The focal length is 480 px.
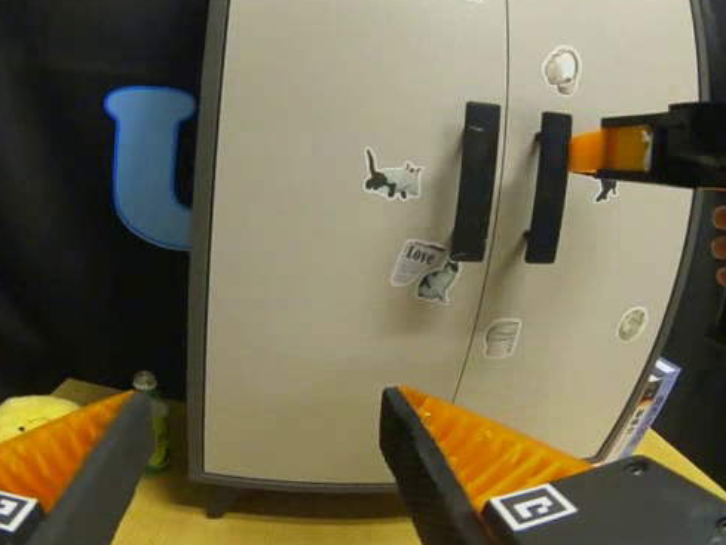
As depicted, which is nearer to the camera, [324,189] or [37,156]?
[324,189]

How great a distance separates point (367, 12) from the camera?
353 millimetres

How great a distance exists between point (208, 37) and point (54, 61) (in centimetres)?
52.7

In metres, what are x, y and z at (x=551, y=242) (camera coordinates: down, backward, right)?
(-0.022, -0.405, 0.170)

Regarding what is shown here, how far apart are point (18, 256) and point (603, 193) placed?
944 millimetres

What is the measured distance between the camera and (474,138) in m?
0.37

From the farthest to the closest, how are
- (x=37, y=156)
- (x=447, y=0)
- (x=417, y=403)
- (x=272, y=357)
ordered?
(x=37, y=156)
(x=272, y=357)
(x=447, y=0)
(x=417, y=403)

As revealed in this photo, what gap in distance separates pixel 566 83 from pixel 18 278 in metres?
0.96

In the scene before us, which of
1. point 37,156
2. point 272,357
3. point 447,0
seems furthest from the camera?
point 37,156

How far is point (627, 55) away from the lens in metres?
0.39

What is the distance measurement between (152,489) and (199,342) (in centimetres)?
37.9

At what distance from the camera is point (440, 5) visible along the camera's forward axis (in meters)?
0.36

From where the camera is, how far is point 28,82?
0.62 m

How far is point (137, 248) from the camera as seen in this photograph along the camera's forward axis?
773 millimetres

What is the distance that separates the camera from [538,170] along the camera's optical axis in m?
0.39

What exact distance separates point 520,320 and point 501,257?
0.262 ft

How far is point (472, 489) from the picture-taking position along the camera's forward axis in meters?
0.10

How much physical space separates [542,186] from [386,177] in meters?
0.14

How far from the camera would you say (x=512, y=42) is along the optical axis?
1.237 feet

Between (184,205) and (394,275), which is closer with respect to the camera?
(394,275)

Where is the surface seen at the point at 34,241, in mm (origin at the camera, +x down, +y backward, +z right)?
(-38, -733, -603)

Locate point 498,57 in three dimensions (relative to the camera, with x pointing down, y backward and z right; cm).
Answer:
(-21.1, -38.0, 13.3)
